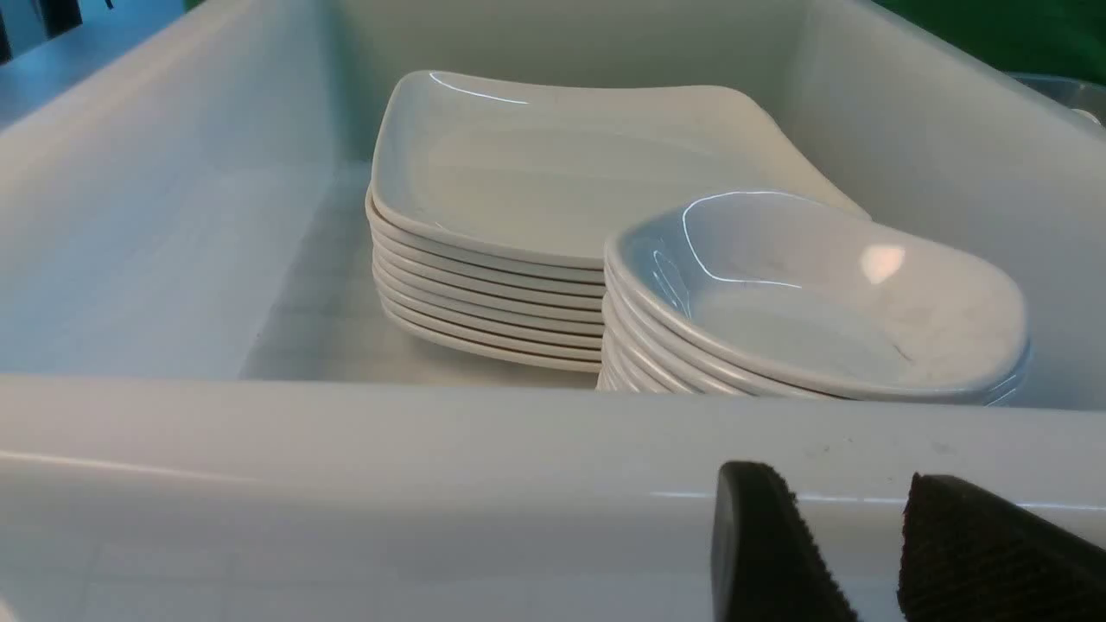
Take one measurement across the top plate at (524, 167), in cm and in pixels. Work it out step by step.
Actual span ≈ 23.4 cm
Opposite edges: (373, 162), (835, 187)
Span in pixels = √((835 - 373)² + (187 - 162)²) = 463 px
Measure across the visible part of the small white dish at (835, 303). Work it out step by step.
Actual span ≈ 12.9 cm
Opposite edges: (623, 233), (1015, 365)
Span in pixels = √((1015 - 623)² + (365 - 233)²) = 414 px
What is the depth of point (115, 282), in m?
0.269
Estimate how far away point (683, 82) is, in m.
0.585
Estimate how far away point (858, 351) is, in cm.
26.4
